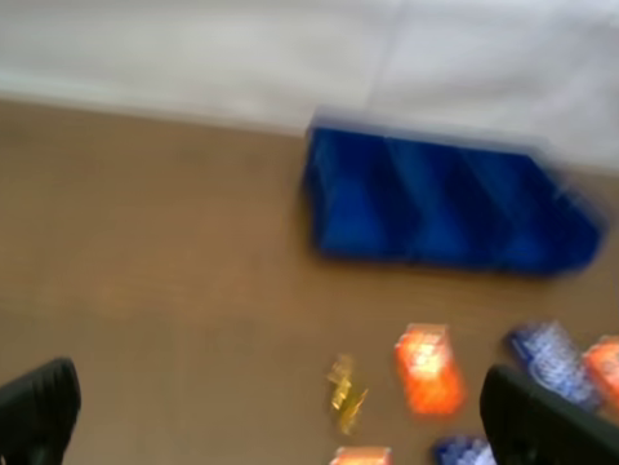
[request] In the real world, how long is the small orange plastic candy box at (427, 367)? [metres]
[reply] 0.08 metres.
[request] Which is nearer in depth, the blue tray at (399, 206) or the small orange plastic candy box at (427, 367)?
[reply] The small orange plastic candy box.
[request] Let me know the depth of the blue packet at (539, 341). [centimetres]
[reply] 37 centimetres.
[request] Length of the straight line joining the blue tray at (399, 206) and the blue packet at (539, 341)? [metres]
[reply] 0.18 metres.
